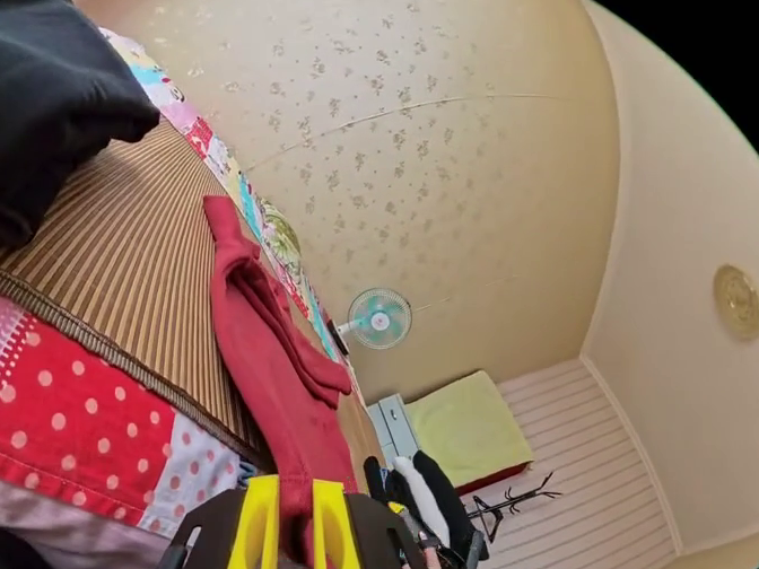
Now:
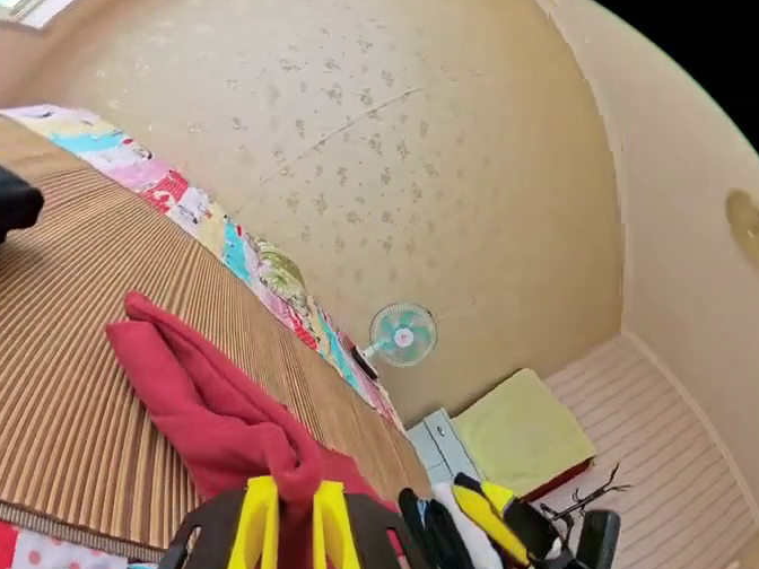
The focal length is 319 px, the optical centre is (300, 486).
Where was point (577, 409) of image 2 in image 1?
[523, 417]
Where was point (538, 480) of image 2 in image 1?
[476, 474]
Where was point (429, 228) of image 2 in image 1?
[426, 228]
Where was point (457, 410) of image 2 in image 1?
[412, 398]
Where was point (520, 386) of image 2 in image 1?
[473, 386]
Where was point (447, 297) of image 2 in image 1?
[426, 293]
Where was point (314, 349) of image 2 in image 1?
[306, 316]
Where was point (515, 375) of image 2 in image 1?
[471, 375]
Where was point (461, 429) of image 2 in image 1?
[412, 416]
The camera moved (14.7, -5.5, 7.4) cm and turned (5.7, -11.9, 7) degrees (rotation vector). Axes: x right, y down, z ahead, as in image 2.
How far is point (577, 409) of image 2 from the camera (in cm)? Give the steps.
Match in image 1: (523, 417)
Lens distortion: too large to triangulate
Depth by eye ≈ 229.5 cm
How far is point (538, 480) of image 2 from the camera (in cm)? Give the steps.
Match in image 1: (476, 474)
Lens distortion: too large to triangulate
Depth by eye ≈ 211.3 cm
